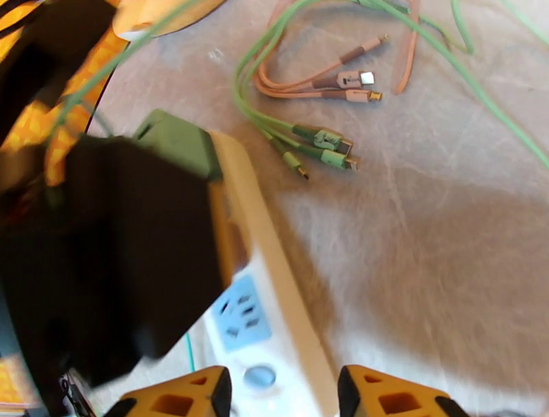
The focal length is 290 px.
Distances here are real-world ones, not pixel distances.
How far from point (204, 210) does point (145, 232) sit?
23 mm

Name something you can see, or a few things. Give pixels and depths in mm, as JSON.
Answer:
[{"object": "plug", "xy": [175, 140], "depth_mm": 138}, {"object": "socket strip", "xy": [261, 289], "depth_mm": 137}]

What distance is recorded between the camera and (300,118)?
17.8cm

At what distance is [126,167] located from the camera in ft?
0.203

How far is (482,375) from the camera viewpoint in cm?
9.9

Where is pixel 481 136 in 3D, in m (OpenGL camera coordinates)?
(0.105, 0.046, -0.119)

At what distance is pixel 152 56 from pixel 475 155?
41.2 cm

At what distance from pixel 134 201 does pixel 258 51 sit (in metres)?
0.200

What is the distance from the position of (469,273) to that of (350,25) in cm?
18.4

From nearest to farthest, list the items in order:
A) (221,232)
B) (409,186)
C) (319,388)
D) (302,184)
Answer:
1. (221,232)
2. (319,388)
3. (409,186)
4. (302,184)

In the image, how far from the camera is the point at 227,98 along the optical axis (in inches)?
8.58

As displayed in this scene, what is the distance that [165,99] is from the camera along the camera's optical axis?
10.70 inches

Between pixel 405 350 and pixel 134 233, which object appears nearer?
pixel 134 233

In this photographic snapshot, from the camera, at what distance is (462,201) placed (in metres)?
0.122

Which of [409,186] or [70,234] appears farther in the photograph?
[409,186]

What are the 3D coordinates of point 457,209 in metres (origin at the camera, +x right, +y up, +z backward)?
(0.085, 0.007, -0.123)

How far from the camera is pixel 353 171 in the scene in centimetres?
15.4

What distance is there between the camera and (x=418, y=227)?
131 millimetres
